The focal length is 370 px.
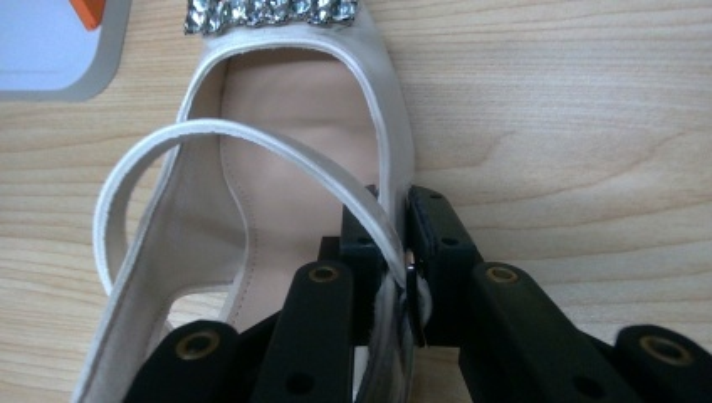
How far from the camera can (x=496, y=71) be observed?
0.454ft

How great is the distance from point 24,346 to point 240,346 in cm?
17.4

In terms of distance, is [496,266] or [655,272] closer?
[496,266]

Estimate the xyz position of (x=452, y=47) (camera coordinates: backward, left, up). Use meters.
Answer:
(-0.144, -0.039, 0.061)

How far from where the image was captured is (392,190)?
10.1 cm

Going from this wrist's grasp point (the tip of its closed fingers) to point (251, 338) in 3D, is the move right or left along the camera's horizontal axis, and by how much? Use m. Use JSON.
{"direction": "left", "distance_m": 0.028}

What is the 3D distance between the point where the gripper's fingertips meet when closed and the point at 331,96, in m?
0.058

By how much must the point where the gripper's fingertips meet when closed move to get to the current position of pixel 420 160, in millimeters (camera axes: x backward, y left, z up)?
(-28, -16, 24)

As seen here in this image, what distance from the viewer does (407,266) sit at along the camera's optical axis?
87mm

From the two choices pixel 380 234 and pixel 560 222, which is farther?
pixel 560 222

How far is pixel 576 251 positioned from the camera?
124 mm

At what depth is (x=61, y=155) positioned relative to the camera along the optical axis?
0.178 metres

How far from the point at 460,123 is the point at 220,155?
95 mm

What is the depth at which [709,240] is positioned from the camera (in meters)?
0.117

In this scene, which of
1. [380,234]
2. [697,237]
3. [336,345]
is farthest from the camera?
[697,237]

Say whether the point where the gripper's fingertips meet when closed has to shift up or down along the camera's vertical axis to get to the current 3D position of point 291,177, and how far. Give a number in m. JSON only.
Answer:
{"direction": "up", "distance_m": 0.018}

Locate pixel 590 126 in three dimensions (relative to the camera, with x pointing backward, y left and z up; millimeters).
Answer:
(-129, -84, 27)

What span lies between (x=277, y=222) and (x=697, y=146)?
5.80 inches

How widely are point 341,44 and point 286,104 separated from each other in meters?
0.057

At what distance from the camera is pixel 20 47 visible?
0.180 m

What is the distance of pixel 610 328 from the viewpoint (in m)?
0.119

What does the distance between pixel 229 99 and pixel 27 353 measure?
5.85 inches

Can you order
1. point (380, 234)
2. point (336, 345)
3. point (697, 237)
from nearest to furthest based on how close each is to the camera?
point (336, 345) < point (380, 234) < point (697, 237)

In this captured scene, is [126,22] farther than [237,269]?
Yes

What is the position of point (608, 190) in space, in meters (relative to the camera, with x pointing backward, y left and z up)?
(-0.125, -0.088, 0.004)

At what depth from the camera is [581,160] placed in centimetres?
12.8

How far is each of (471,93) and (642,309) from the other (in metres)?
0.094
